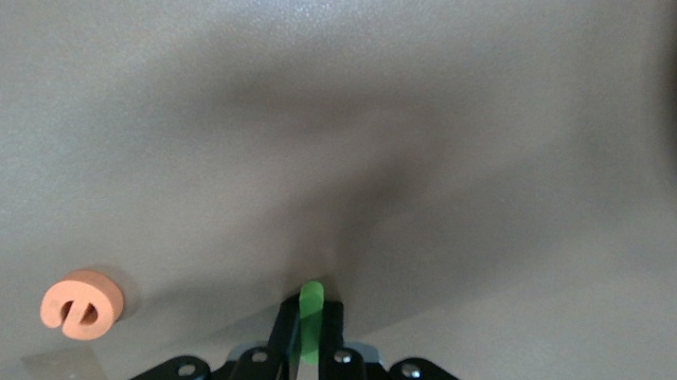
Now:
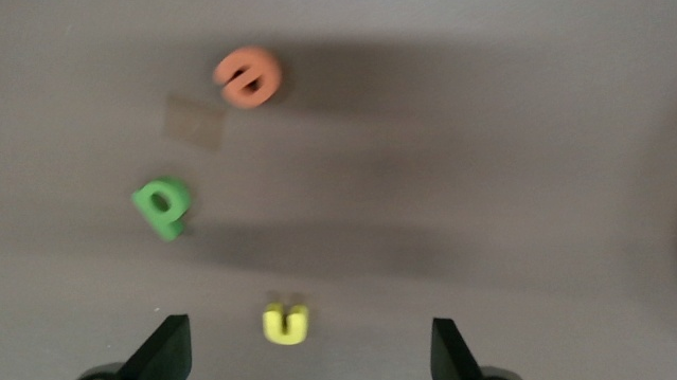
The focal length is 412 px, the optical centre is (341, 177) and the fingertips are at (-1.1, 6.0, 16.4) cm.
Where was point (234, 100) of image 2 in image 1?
[83, 333]
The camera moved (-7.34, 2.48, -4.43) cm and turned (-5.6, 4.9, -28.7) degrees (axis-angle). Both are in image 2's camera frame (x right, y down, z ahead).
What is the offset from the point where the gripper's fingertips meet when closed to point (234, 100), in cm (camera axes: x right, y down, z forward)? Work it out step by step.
In image 1: (83, 333)
Lens distortion: small
Without the rotation = (83, 333) rotated by (5.6, -4.9, 28.7) degrees = (0, 142)
Parallax in x = 0 - 234 = -234 px
Pixels from centre = 0 - 341 = -341 px
Depth = (focal length · move right - pixels from centre · move ahead) / parallax = (412 · (-7.34) - (-341) · (-4.43)) / (-234) = (-3024.08 - 1510.63) / (-234) = -4534.71 / (-234) = 19.4 cm
Right of the camera = (x - centre x) · depth / focal length = (234 - 341) · 19.4 / 412 = -5.0 cm
Down from the camera = (y - centre y) · depth / focal length = (100 - 177) · 19.4 / 412 = -3.6 cm
Offset = (right, down, depth) - fingertips = (-5.0, -3.6, 19.4) - (-1.1, 6.0, 16.4) = (-3.9, -9.6, 3.0) cm
Between the fingers? no
